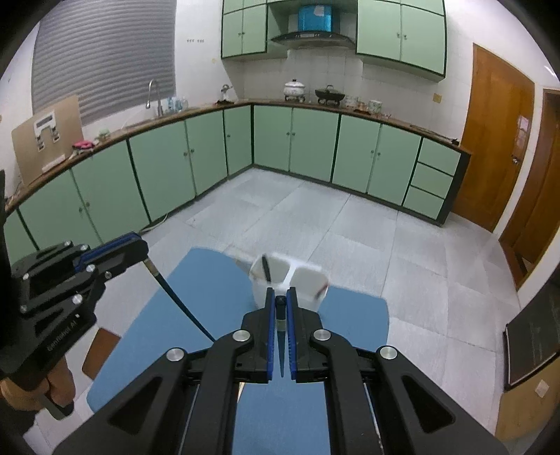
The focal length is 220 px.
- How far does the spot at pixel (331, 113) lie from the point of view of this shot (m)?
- around 1.63 metres
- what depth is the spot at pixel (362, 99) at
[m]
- around 1.82 metres
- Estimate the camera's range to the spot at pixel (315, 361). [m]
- around 0.07 metres
